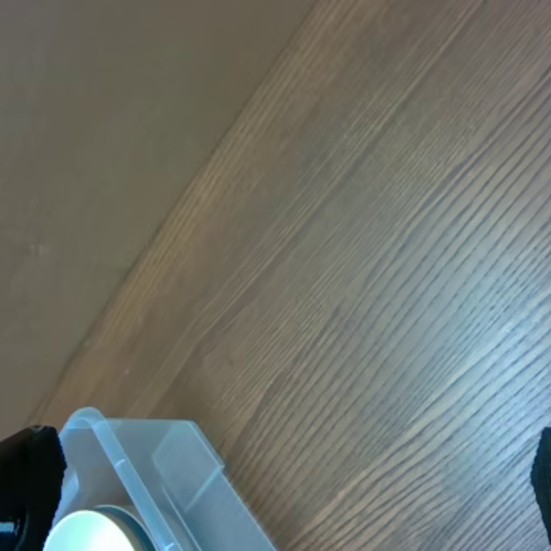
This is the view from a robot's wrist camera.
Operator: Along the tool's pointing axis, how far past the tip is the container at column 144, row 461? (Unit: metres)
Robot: 0.256 m
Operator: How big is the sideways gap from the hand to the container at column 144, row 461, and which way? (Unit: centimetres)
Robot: left by 13.1 cm
